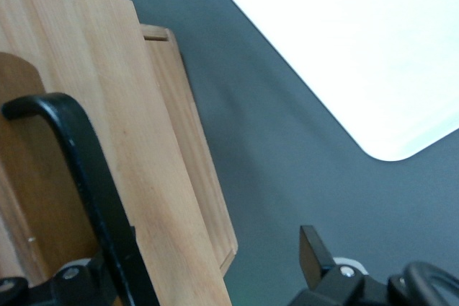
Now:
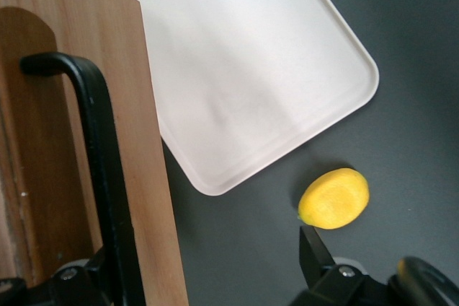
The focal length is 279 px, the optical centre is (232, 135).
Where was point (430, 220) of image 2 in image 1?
out of view
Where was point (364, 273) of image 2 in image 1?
on the gripper
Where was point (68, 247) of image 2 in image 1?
moved
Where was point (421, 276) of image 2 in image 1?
on the gripper
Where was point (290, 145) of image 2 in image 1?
out of view
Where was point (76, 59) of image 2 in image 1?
moved
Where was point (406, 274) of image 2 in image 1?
on the gripper
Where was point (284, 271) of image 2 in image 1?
out of view
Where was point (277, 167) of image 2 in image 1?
out of view
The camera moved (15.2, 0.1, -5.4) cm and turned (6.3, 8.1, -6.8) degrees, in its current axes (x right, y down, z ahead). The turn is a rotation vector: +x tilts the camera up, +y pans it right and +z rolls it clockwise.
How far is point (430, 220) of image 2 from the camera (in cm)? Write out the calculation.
In image 1: out of view, so can't triangulate
Estimated depth: about 31.6 cm
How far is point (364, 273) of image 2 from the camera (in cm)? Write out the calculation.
In image 1: it moves with the camera, so can't triangulate
Estimated depth: about 9.4 cm
